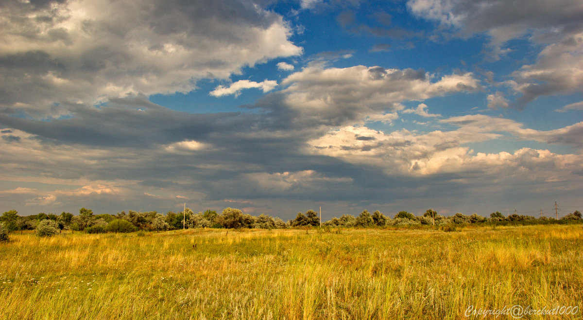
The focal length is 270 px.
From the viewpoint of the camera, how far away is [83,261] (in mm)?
12125

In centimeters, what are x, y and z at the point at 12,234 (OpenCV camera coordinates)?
(-2951, 783, 2822)

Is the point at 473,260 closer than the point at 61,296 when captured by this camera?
No

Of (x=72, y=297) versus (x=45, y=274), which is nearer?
(x=72, y=297)

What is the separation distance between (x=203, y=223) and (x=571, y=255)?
69817 millimetres

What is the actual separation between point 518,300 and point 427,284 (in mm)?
1725

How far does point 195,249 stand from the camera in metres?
17.1

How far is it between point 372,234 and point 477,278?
22.3 meters

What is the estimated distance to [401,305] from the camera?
521cm

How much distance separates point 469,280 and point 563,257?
23.4ft

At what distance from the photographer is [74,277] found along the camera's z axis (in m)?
9.26

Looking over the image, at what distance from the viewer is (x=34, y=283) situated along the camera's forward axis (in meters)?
7.91

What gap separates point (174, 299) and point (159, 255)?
927 cm

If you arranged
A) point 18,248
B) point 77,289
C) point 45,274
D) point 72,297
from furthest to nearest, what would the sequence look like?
point 18,248 → point 45,274 → point 77,289 → point 72,297

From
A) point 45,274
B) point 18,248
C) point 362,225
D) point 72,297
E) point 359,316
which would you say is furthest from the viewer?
point 362,225

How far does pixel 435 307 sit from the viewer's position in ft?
17.4

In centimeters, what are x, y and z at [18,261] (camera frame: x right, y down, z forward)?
(-1170, 436, 1142)

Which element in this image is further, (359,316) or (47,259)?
(47,259)

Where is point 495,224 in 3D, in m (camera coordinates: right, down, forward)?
(37.36, 11.77, 48.81)

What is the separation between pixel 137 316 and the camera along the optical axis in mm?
5062

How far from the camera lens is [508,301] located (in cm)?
530

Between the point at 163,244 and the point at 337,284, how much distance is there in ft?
55.8

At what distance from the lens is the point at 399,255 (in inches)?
464
